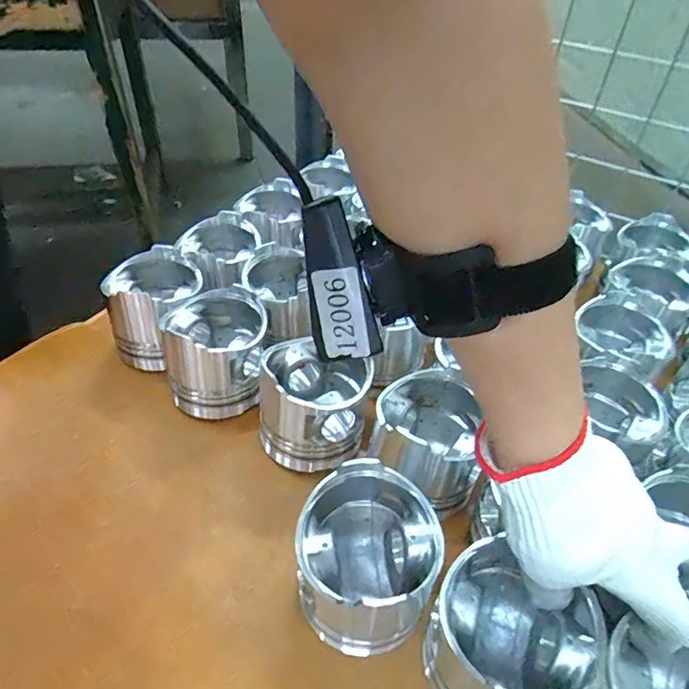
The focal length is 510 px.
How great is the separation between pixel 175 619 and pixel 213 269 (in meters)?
0.33

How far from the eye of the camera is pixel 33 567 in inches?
13.84

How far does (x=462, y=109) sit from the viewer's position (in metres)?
0.18

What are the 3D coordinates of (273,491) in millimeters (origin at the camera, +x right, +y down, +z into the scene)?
(-56, 116, 399)

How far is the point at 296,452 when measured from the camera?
412 millimetres

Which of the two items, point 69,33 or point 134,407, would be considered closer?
point 134,407

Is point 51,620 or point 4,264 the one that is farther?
point 4,264

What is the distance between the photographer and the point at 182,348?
42.4cm

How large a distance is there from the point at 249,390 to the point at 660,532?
330 millimetres

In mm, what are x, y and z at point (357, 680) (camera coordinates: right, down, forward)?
(8, 207, 308)

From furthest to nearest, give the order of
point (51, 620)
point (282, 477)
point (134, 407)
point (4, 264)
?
1. point (4, 264)
2. point (134, 407)
3. point (282, 477)
4. point (51, 620)

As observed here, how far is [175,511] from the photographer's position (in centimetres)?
38.8

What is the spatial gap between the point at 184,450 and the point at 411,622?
8.94 inches

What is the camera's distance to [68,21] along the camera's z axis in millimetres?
720

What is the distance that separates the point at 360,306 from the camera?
0.21 m

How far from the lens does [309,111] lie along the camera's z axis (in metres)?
0.76

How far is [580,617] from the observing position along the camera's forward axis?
27.6 cm

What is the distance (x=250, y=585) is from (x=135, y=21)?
1164 mm

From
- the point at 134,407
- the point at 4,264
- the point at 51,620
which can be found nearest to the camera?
the point at 51,620

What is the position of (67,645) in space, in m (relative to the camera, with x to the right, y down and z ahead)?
(-0.176, 0.191, 0.320)

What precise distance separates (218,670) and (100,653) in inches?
3.01

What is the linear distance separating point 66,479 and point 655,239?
0.63 meters

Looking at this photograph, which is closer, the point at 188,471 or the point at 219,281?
the point at 188,471
